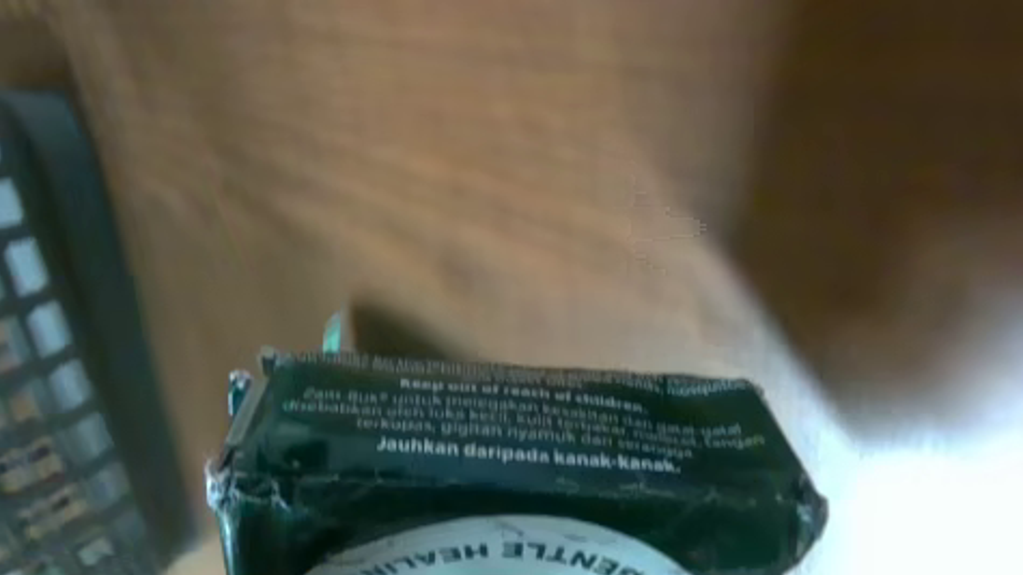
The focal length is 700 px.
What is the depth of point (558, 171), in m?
0.157
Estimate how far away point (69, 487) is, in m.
0.416
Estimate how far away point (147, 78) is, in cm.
29.5
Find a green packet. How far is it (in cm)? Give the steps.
Pixel: (513, 530)
Edges: (226, 562), (791, 565)
Apparent size = √((791 − 226)² + (565 − 562)²) = 565 px
Physical size ≈ 5.3 cm
Distance from the camera = focal length × physical size / apparent size = 700 × 5.3 / 565 = 6.6 cm
